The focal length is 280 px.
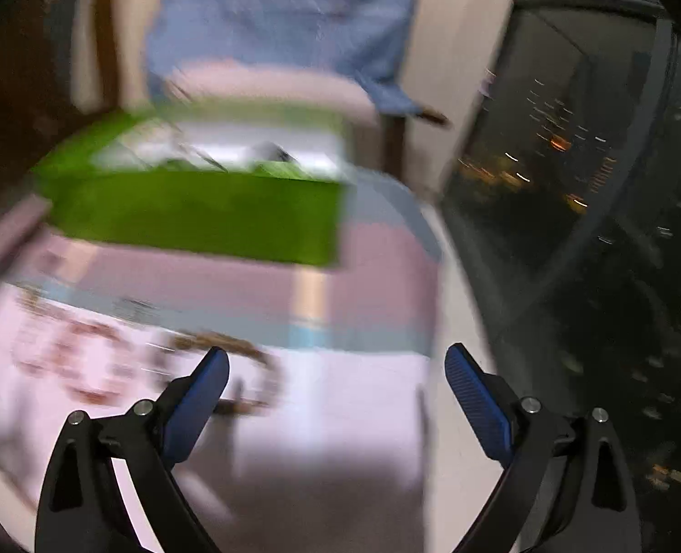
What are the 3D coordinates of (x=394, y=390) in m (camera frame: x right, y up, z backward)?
(0.031, -0.065, -0.149)

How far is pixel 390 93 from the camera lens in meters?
0.744

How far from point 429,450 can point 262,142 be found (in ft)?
1.149

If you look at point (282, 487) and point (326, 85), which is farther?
point (326, 85)

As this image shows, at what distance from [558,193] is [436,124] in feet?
1.453

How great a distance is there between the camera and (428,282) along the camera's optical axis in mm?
221

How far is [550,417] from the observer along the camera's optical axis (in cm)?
5.7

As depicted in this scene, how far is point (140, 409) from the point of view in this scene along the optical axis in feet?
0.198

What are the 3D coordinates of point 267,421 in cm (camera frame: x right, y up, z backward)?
(-3.7, -7.3, -12.5)

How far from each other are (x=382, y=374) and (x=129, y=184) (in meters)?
0.200

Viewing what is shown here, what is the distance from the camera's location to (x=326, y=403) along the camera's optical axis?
0.138 m

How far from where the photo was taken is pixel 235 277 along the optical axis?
187 mm

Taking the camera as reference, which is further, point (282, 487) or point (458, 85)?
point (458, 85)

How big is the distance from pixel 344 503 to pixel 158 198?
8.02 inches

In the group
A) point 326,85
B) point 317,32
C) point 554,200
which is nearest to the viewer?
point 326,85

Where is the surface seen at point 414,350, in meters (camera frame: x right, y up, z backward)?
(0.047, -0.046, -0.168)

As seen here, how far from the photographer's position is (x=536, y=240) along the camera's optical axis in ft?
2.039

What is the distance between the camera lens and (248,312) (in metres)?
0.170

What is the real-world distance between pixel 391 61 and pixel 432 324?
0.968 metres

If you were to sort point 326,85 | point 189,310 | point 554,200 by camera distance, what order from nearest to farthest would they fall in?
point 189,310 < point 326,85 < point 554,200

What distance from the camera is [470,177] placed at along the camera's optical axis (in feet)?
3.216

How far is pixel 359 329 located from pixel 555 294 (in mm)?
610

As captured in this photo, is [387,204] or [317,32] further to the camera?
[317,32]
